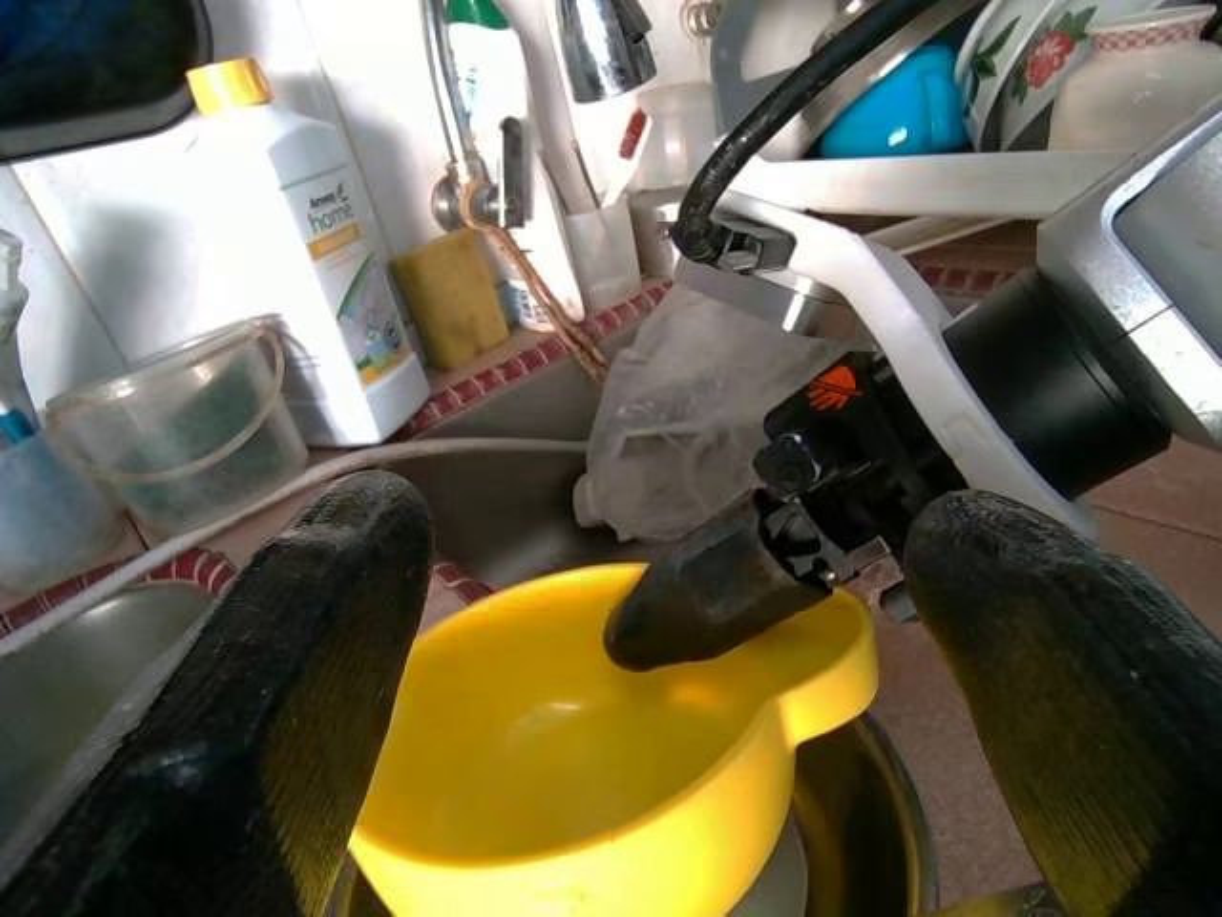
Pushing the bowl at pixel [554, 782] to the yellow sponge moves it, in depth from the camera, farther
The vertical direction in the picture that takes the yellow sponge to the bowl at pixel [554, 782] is down.
